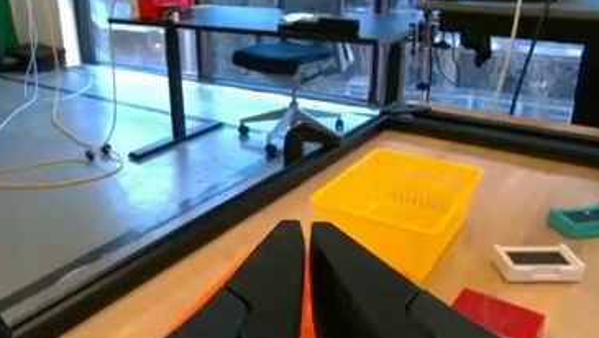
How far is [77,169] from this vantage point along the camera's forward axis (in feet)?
9.109

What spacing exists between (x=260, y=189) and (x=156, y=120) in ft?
10.319

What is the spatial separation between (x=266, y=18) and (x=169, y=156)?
3.313 ft

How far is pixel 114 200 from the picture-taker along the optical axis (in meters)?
2.468

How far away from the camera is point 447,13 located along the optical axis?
1.187 metres

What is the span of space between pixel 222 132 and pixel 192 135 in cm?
20.9

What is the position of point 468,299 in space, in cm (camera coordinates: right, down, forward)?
(11.9, 9.2, 39.1)

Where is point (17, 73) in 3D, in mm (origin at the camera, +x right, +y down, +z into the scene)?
(-2664, -904, 4752)

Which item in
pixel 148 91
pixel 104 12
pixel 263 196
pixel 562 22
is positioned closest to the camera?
pixel 263 196

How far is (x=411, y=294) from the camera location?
0.075 m

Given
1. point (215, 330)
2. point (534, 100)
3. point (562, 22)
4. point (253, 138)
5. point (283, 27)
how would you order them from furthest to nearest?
1. point (253, 138)
2. point (534, 100)
3. point (283, 27)
4. point (562, 22)
5. point (215, 330)

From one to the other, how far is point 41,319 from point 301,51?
270.0 cm

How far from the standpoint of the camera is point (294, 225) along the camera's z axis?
0.345ft

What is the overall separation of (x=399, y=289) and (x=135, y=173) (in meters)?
2.828

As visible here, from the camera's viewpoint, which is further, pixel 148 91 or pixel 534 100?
pixel 148 91

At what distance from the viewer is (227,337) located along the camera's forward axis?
61mm

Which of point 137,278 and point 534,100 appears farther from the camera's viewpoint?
point 534,100

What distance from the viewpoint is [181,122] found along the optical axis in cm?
319.6

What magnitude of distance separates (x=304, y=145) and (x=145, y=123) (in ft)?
9.709

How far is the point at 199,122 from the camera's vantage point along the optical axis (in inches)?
137.65

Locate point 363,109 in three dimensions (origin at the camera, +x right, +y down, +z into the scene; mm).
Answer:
(424, -408, 3648)

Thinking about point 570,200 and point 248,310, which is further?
point 570,200

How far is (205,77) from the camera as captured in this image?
4285mm
